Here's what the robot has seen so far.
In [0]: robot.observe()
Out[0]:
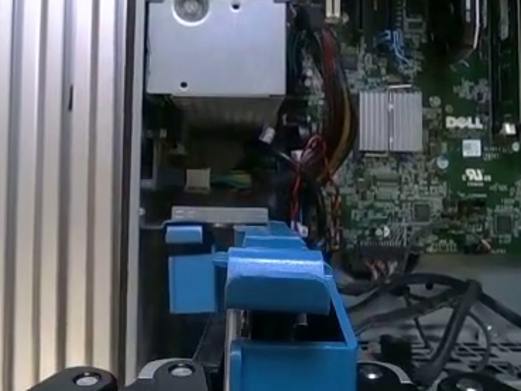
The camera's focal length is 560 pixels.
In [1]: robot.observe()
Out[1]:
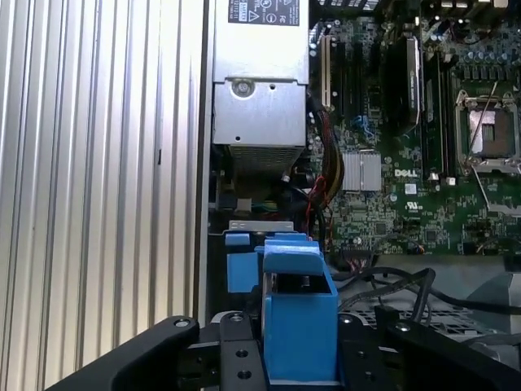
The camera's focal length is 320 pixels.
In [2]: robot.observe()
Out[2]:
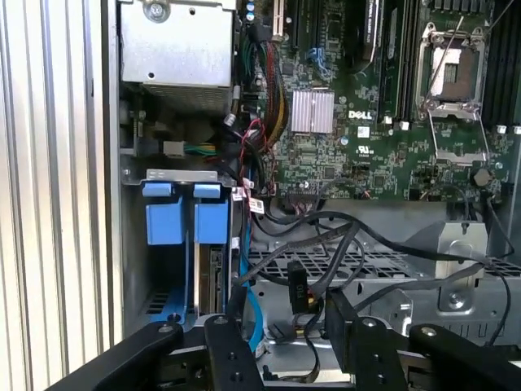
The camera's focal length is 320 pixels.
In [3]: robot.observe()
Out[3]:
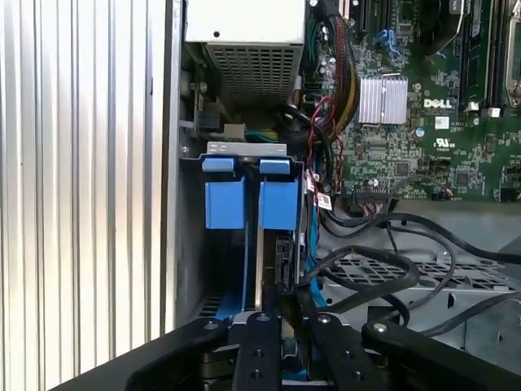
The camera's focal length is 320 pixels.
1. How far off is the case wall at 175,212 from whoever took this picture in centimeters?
Approx. 17.1 cm.
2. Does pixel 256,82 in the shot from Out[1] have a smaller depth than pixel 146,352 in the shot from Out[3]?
No.
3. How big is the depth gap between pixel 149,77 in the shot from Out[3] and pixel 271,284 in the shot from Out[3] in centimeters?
Approx. 14.9 cm.
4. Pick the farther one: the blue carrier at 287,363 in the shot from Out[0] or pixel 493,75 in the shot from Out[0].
Pixel 493,75 in the shot from Out[0].
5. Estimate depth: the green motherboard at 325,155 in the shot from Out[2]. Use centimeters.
Approx. 34.8 cm.
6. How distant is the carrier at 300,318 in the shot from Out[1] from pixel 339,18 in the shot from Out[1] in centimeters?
Approx. 38.2 cm.
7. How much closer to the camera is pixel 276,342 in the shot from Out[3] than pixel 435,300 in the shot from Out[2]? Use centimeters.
20.5 cm.
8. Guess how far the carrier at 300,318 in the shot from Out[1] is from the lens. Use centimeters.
Approx. 10.0 cm.
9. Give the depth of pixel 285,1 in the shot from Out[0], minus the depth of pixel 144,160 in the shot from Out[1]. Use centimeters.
-12.7 cm.
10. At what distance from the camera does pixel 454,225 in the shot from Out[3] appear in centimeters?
Approx. 32.2 cm.
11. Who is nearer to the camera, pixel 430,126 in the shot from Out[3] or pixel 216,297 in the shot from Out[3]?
Pixel 216,297 in the shot from Out[3].
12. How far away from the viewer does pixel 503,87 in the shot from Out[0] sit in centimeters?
Approx. 39.1 cm.
